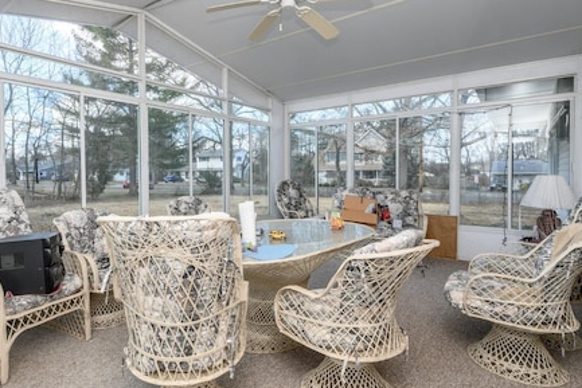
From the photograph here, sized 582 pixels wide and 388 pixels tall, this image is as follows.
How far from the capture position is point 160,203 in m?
4.40

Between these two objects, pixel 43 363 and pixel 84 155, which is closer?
pixel 43 363

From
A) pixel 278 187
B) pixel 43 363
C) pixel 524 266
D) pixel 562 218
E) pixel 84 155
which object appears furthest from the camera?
pixel 278 187

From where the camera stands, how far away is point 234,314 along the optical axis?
1640 mm

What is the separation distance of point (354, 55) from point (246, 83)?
1944 millimetres

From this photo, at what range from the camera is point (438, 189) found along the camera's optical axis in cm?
548

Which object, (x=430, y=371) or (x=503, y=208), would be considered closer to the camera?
(x=430, y=371)

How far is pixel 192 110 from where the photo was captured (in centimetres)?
484

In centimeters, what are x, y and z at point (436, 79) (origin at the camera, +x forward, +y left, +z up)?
(537, -203, 167)

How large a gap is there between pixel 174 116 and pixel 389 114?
332cm

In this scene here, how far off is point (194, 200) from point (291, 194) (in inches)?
92.5

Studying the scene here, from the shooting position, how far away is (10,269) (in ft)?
6.61

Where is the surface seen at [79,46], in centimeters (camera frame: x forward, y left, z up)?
(347, 233, 163)

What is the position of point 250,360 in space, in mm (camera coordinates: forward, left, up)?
(2398, 294, -1120)

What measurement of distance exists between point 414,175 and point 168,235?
4.86 metres

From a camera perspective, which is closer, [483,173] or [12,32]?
[12,32]

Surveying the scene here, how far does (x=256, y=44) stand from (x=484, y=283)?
3.61 m

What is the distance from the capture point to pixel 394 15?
380cm

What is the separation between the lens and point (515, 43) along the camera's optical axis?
14.1 feet

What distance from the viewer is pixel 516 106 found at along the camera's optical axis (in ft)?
16.5

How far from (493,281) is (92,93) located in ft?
13.2

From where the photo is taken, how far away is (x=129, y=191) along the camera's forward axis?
13.3 ft

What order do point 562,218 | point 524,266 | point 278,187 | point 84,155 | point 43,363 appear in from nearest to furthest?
point 43,363 → point 524,266 → point 84,155 → point 562,218 → point 278,187
